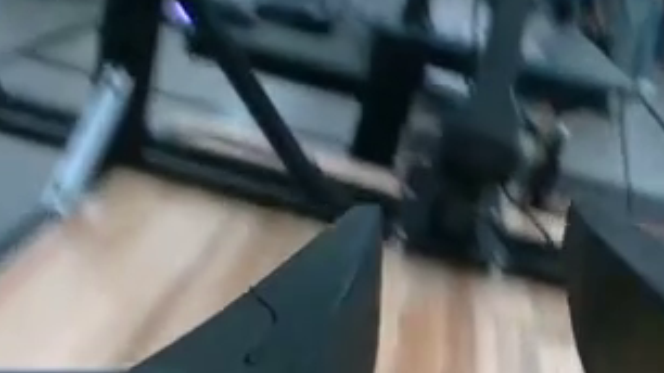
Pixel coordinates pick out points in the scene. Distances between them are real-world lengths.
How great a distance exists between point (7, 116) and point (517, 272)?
570 mm

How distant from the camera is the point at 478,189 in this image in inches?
28.70

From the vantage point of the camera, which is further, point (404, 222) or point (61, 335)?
point (404, 222)

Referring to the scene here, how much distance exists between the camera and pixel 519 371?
2.004 feet

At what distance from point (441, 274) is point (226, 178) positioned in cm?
25.0

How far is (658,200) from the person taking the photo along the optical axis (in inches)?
129.44

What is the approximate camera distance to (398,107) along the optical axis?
1.108 meters

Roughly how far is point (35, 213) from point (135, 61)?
0.174m

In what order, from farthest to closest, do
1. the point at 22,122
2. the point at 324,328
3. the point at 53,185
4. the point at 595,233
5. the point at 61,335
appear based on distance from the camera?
1. the point at 22,122
2. the point at 53,185
3. the point at 61,335
4. the point at 595,233
5. the point at 324,328

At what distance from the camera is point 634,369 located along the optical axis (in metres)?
0.078

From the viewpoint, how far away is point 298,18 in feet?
3.952

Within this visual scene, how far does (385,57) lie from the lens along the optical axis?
3.551ft

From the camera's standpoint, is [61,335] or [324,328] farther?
[61,335]

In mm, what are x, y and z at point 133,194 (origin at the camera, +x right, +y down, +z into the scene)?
(-196, 5, 734)

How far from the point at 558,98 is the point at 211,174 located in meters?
0.613

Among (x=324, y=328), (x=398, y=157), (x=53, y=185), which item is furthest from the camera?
(x=398, y=157)

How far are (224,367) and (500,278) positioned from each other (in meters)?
0.708

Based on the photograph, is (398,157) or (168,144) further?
(398,157)

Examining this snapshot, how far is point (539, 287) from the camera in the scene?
743 mm

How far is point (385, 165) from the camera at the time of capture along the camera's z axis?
1152 millimetres

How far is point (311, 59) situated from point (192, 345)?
3.454 ft

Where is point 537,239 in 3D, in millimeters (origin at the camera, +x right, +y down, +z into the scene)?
(239, 61, 804)

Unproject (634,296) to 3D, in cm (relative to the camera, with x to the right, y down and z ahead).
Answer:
(3.4, 1.2, 7.6)
